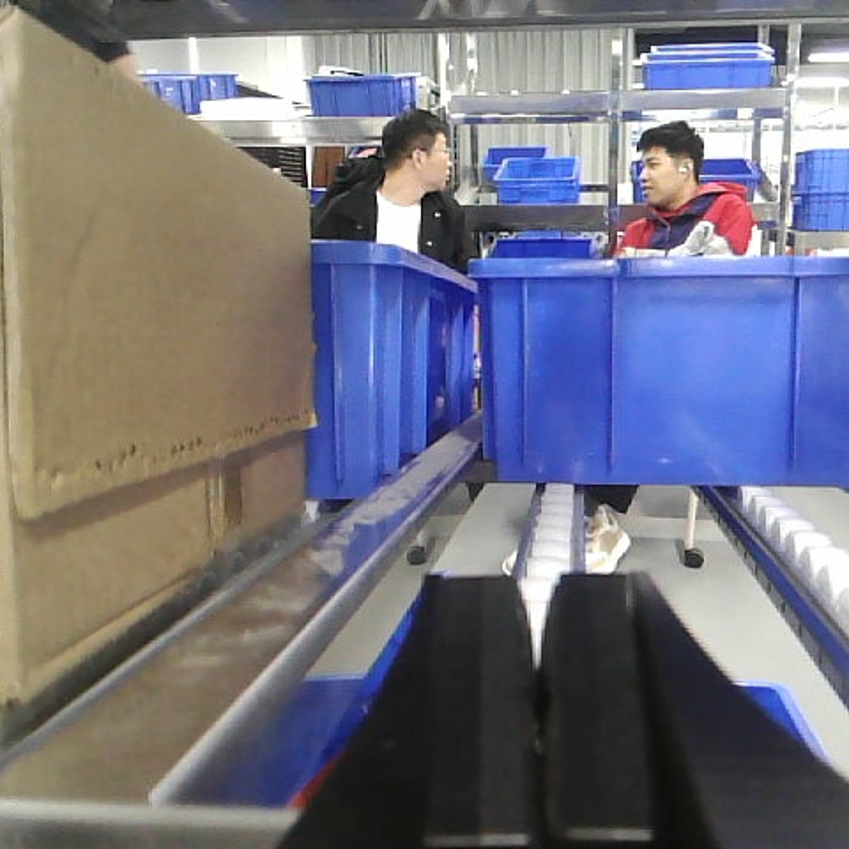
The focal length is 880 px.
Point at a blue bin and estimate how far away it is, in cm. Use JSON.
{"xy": [681, 370], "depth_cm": 66.7}
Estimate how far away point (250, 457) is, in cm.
48.1
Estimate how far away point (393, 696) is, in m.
0.09
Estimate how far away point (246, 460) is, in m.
0.47
